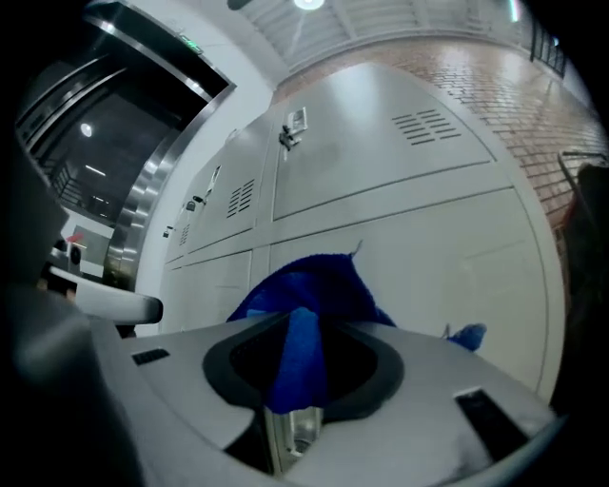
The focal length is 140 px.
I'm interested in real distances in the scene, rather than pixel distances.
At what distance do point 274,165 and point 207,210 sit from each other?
0.702ft

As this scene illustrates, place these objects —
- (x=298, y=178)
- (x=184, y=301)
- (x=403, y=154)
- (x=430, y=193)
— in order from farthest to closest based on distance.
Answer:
(x=184, y=301)
(x=298, y=178)
(x=403, y=154)
(x=430, y=193)

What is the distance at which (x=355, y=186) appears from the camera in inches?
5.27

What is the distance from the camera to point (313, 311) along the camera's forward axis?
107 millimetres

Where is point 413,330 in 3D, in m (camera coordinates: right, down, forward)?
(0.076, 0.063, 0.078)

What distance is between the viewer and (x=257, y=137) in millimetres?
304

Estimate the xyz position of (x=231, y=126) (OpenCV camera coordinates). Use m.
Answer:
(-0.615, -0.955, 0.932)

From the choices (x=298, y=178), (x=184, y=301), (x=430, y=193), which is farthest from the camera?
(x=184, y=301)

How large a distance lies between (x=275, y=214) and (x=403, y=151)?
0.535 ft

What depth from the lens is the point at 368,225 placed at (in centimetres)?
11.7

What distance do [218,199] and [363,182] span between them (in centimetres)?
30.6

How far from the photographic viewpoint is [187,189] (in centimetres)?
57.3

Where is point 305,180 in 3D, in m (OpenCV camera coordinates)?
(0.000, -0.076, 0.170)

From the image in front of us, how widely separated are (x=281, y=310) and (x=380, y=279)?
0.084 m

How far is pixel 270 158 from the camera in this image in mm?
231

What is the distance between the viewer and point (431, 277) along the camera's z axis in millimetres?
82

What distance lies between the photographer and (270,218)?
180 mm

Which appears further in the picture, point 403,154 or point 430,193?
point 403,154

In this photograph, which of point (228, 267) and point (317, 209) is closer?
point (317, 209)

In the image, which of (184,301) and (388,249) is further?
(184,301)

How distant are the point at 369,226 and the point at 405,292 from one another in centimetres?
5.9

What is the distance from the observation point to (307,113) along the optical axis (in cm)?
22.9
